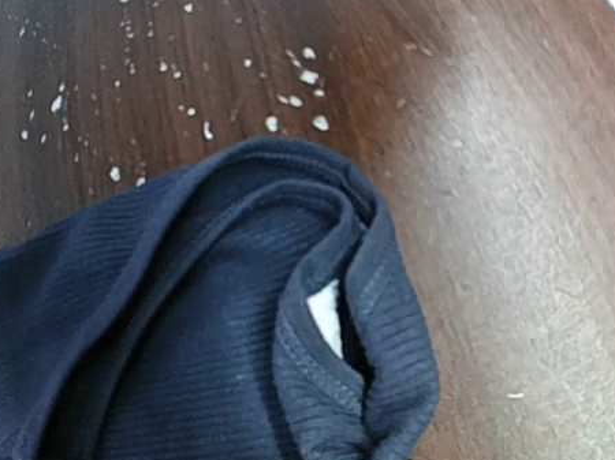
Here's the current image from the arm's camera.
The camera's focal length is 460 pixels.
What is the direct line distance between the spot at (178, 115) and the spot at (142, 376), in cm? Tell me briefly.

distance from the spot at (178, 115) to the spot at (142, 376) is roughly 7.2 centimeters

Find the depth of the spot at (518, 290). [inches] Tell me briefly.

The camera sees the spot at (518, 290) at a depth of 4.0 inches.

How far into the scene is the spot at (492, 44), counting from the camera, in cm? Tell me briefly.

Looking through the camera, the spot at (492, 44) is about 11.7 centimeters away.

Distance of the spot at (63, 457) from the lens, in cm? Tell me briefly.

The z-distance from the camera to the spot at (63, 457) is 9.5 centimeters.

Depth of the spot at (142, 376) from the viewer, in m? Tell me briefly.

The distance from the camera to the spot at (142, 376) is 0.099 meters.

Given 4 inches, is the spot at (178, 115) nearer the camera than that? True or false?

false

